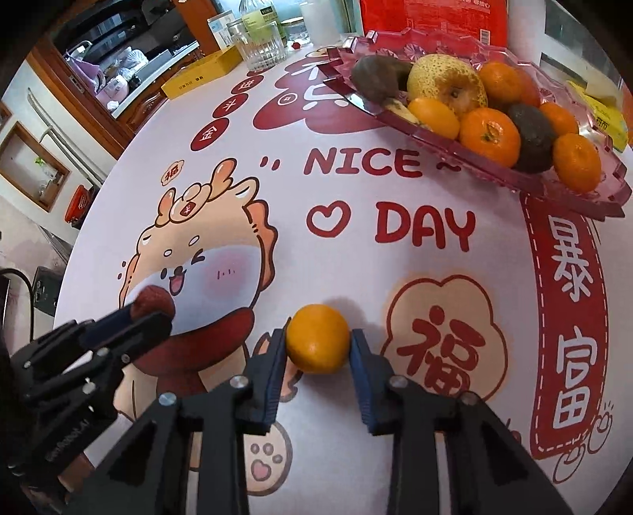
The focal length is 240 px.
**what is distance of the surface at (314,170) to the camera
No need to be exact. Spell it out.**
Eighteen centimetres.

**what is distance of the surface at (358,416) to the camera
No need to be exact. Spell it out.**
Eleven centimetres.

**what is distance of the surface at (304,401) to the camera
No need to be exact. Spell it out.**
Twelve centimetres.

